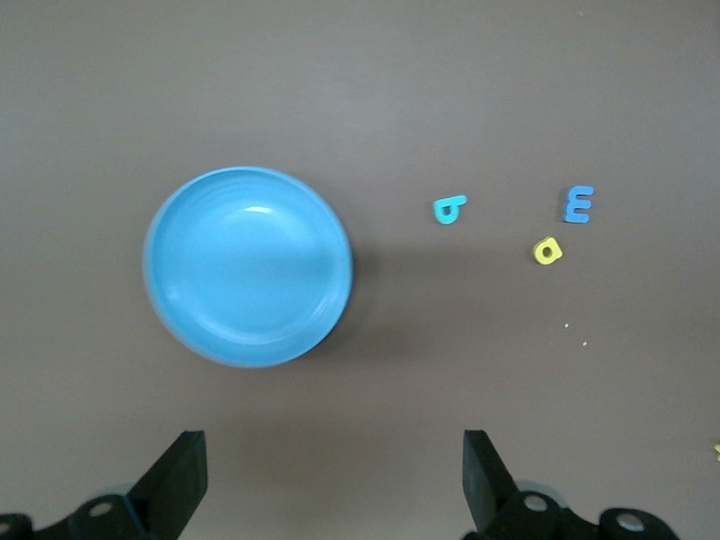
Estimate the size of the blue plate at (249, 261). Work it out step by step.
Actual size ≈ 19.9 cm
Opposite edges: (144, 266), (351, 266)
Size in pixels = 351 − 144 = 207 px
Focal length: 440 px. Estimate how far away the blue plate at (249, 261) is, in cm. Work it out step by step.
Depth = focal length × actual size / size in pixels = 440 × 19.9 / 207 = 42.3 cm
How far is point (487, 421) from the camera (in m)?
0.49
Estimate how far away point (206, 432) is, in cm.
48.6
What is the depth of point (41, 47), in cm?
39.5
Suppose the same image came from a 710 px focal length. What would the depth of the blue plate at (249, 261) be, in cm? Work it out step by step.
Depth = focal length × actual size / size in pixels = 710 × 19.9 / 207 = 68.3 cm
